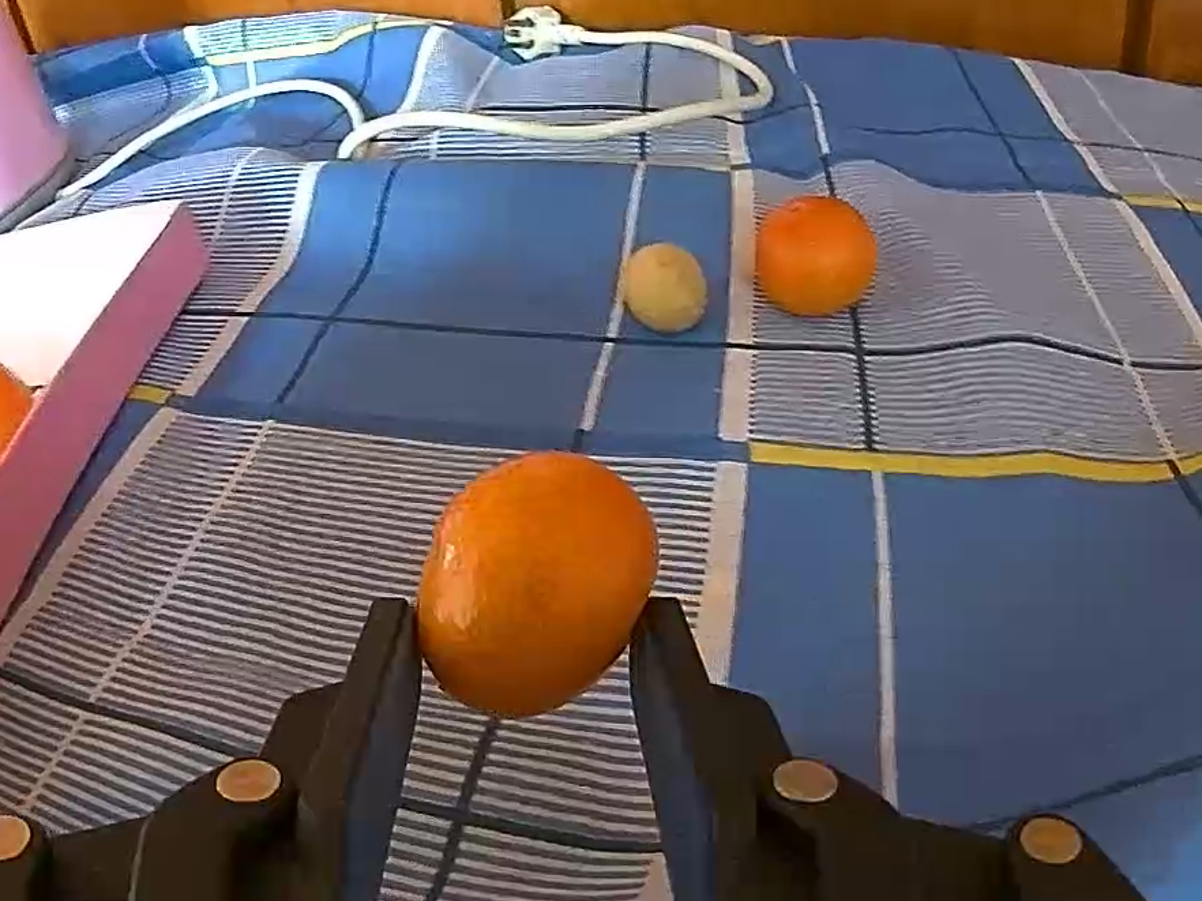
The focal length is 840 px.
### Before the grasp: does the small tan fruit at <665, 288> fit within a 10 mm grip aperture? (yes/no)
no

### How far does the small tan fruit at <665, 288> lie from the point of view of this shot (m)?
0.251 m

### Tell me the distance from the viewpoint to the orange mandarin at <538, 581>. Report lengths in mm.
107 mm

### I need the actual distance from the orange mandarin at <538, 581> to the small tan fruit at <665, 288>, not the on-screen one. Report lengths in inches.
6.3 in

